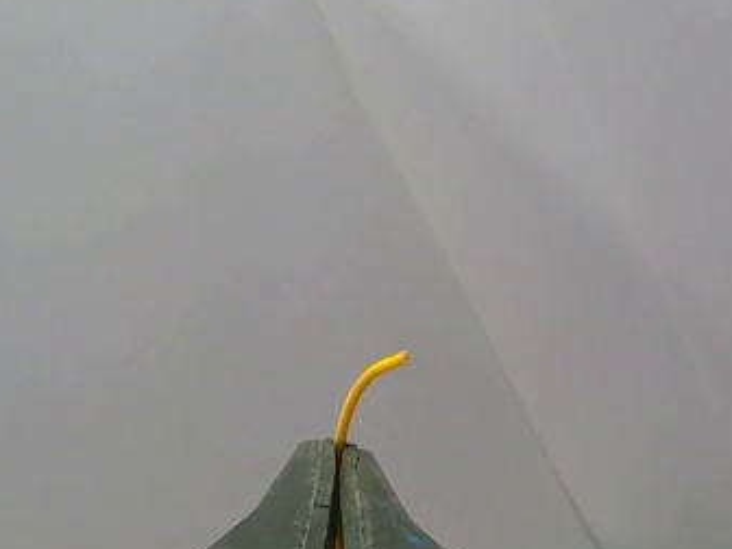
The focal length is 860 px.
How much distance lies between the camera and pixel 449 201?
0.977 metres

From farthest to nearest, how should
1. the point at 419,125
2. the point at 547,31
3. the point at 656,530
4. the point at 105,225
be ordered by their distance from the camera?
the point at 656,530
the point at 419,125
the point at 547,31
the point at 105,225

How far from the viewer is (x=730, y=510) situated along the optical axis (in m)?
0.931

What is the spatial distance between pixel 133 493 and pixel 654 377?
0.550m

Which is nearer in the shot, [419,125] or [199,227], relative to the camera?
[199,227]

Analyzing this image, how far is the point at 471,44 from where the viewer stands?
86.6cm

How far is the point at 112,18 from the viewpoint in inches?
31.25

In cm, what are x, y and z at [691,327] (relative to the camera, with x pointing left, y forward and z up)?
(-32.5, 85.7, -5.4)

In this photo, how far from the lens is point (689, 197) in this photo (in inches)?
31.35

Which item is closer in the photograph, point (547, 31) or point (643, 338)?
point (547, 31)

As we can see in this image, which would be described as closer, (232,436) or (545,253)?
(232,436)

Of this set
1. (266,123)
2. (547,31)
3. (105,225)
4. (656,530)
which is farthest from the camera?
(656,530)

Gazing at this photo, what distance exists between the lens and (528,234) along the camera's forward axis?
0.930 metres

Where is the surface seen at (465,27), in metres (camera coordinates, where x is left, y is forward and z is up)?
(-0.096, 0.861, 0.239)

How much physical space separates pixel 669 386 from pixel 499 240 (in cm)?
24.0

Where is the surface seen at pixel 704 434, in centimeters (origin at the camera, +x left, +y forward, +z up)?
(-36.2, 90.5, -17.1)

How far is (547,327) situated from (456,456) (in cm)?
18.0

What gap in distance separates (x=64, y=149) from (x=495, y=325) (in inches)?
20.78

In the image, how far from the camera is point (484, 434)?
1.003 m

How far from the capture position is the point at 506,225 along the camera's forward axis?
3.093 feet

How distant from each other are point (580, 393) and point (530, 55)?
0.389 metres

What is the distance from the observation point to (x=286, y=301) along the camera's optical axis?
0.855m

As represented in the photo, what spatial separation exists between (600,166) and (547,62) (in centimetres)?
11.0
